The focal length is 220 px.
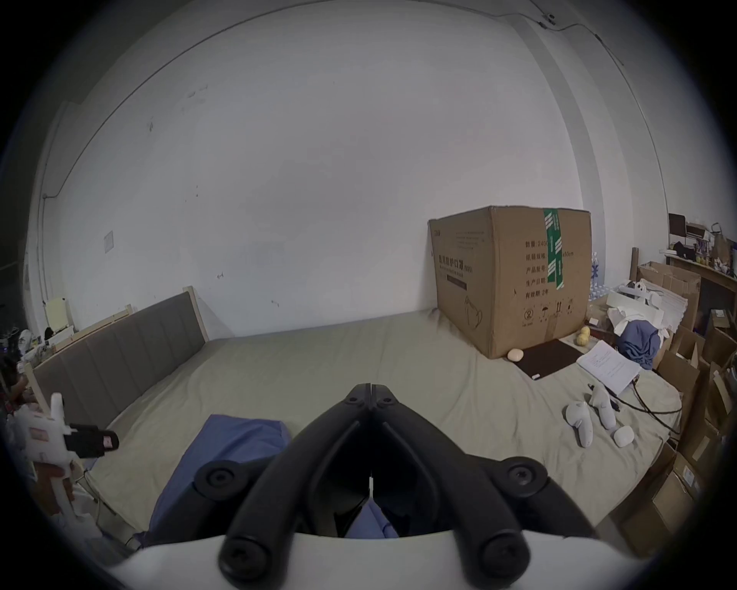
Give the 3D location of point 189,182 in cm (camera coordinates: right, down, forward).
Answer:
(-116.2, -73.5, 98.0)

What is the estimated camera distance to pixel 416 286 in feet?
3.995

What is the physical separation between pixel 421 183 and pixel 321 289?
80.7cm

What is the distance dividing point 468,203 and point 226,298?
1564mm

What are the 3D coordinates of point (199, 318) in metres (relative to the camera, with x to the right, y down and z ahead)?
(-1.129, 0.153, 1.171)

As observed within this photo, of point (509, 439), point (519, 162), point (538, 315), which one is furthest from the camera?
point (519, 162)

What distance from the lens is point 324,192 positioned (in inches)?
42.04

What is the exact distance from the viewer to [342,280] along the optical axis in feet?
3.905

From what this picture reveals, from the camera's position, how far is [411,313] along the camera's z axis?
1.202m

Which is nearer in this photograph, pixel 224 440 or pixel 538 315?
pixel 224 440

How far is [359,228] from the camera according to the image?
112.5cm

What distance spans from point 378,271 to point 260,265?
676 millimetres

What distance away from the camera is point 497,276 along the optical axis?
581 mm

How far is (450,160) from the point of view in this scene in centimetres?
103.5

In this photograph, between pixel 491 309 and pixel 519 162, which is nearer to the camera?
pixel 491 309

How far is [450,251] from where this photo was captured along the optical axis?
3.001ft

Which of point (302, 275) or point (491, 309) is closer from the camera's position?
point (491, 309)

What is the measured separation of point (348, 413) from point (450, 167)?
1324mm

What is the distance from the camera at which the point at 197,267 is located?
112.3cm

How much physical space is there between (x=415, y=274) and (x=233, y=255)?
3.513 ft

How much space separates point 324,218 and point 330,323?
59.4 cm

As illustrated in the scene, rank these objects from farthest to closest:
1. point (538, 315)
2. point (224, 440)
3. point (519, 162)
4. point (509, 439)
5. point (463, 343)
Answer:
point (519, 162), point (463, 343), point (538, 315), point (224, 440), point (509, 439)

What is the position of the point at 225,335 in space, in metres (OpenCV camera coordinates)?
(-0.951, 0.268, 1.241)
